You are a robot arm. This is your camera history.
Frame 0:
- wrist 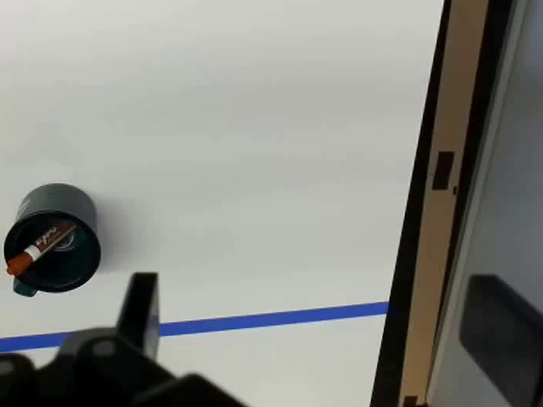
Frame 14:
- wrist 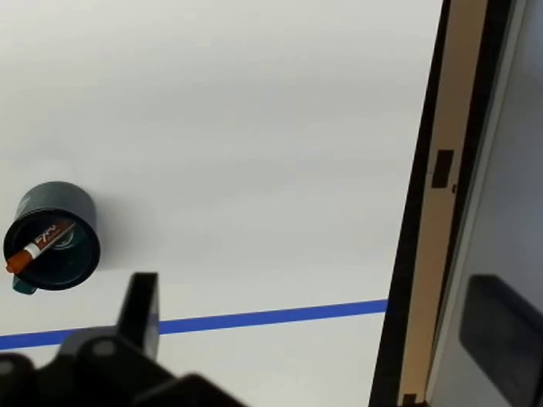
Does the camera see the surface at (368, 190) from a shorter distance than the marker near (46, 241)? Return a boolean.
False

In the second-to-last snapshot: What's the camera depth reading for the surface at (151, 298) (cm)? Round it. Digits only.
14

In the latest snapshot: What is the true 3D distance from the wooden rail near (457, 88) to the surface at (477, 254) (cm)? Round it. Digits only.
48

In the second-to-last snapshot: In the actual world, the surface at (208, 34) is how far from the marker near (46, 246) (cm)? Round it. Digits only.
30

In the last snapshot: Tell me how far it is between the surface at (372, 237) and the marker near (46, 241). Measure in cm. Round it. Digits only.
45

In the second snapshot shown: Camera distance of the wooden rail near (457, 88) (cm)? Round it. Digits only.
170

